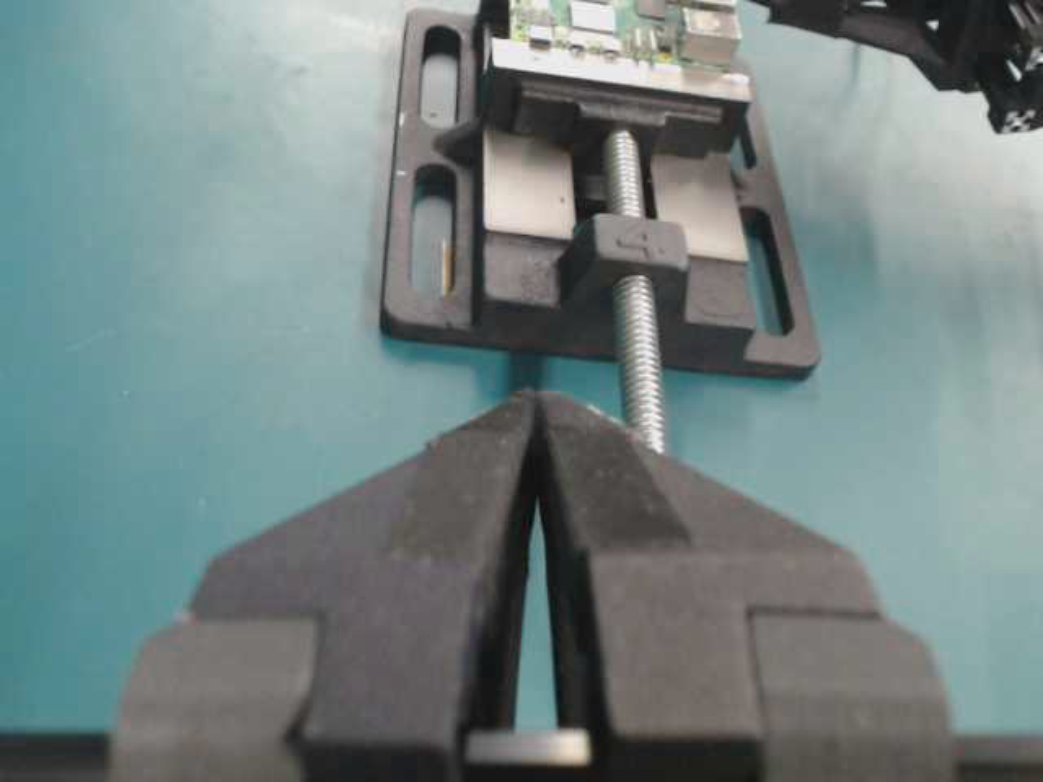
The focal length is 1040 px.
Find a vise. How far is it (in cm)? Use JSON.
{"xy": [488, 196], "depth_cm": 38.1}
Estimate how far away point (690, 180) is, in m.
0.410
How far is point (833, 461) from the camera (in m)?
0.375
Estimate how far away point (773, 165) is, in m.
0.456
